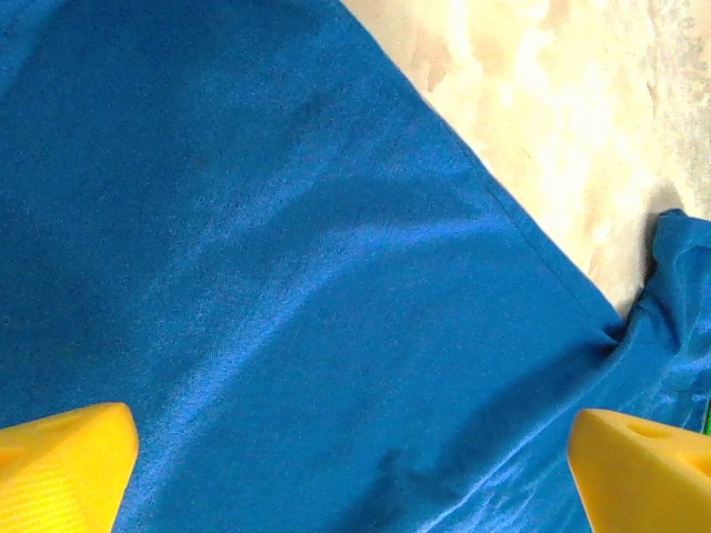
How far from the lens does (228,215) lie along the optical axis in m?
0.131

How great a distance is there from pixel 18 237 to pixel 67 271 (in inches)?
0.51

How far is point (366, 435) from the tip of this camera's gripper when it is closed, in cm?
8.8

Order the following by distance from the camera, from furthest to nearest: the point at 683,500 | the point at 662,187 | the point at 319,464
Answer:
the point at 662,187 > the point at 319,464 > the point at 683,500

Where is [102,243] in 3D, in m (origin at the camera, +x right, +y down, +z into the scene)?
(-0.064, -0.007, 0.114)

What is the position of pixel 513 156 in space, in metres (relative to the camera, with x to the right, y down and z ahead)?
(0.082, -0.057, 0.216)

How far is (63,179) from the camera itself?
107 mm

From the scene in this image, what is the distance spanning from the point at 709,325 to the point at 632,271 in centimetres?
13.1

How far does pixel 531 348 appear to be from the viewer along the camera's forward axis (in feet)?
0.807

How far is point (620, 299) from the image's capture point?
0.314m

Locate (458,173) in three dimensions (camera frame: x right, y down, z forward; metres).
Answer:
(0.048, -0.042, 0.189)

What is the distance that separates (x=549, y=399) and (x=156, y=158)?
239 millimetres

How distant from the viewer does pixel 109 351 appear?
0.385ft

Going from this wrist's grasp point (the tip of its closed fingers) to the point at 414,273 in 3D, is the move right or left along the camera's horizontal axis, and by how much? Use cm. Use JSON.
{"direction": "right", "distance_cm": 2.7}

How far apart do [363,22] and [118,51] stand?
0.084m

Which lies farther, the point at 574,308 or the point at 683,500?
the point at 574,308

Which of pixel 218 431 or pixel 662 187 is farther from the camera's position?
pixel 662 187

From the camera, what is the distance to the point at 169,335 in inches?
4.95

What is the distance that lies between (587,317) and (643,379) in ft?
0.354

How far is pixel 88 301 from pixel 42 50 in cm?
6.1

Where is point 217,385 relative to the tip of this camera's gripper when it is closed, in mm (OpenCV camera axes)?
(-42, 2, 42)

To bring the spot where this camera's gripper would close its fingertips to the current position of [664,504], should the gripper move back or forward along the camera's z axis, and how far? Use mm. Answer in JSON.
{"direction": "back", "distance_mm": 26}

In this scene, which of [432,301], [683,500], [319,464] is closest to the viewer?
[683,500]

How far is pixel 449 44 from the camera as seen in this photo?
180 mm

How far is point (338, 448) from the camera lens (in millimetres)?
168

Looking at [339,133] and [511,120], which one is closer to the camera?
[339,133]

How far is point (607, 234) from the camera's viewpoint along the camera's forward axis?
0.288 m
